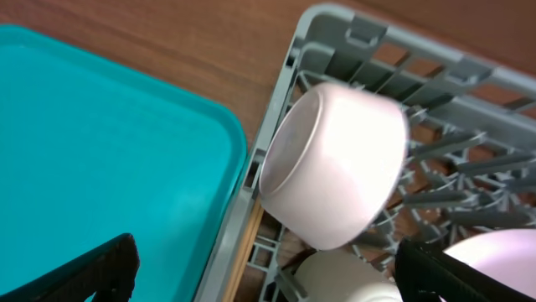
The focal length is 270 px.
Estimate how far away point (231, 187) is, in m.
0.26
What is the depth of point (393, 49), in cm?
25.1
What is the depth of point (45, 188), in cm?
25.3
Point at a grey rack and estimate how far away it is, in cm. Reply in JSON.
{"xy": [339, 39], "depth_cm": 23.9}
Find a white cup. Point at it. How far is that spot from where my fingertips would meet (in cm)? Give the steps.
Where the fingertips would meet: pixel (265, 249), depth ≈ 9.5 cm
White cup: pixel (333, 162), depth ≈ 14.7 cm
Forward = object depth − fingertip depth = 14.7 − 9.5 = 5.2 cm
Right of the fingertips ≈ 3.7 cm
Down from the fingertips ≈ -2.8 cm
Straight-line distance = √(forward² + right² + down²) = √(5.2² + 3.7² + (-2.8)²) = 7.0 cm
